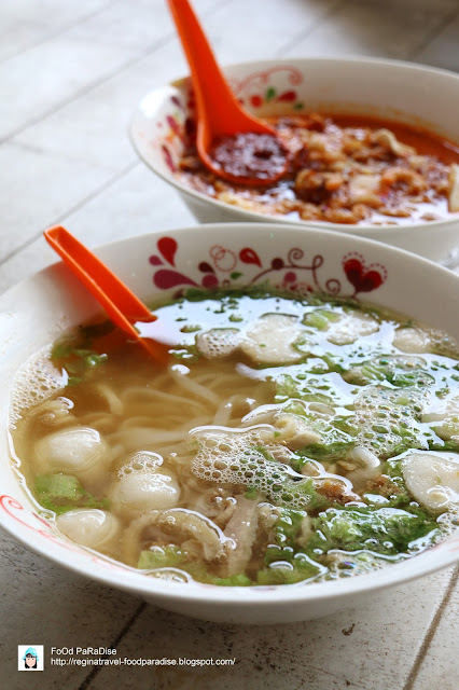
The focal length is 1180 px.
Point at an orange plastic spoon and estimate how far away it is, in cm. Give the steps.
Pixel: (107, 289)
Edges: (51, 228), (167, 360)
Apparent size = √((167 - 51)² + (360 - 228)²) = 176 px
Actual size ≈ 7.3 cm
Depth = focal length · actual size / apparent size = 1180 · 7.3 / 176 = 48.9 cm
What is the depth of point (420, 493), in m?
0.42
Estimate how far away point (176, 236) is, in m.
0.51
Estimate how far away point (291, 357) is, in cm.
47.7
